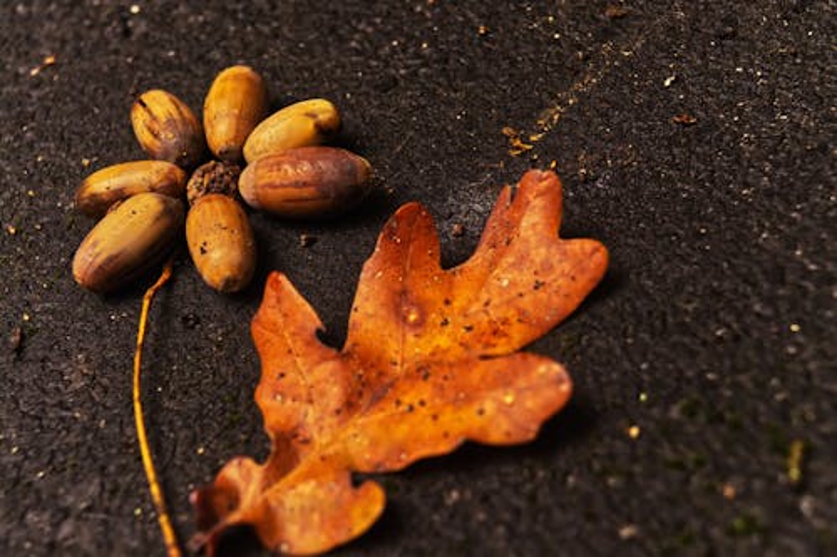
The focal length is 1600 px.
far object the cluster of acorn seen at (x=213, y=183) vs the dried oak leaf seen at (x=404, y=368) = cluster of acorn
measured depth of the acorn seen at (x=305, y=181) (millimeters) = 331
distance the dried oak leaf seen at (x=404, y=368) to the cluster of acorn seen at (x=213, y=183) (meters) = 0.07
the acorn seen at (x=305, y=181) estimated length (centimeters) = 3
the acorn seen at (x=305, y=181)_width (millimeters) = 14
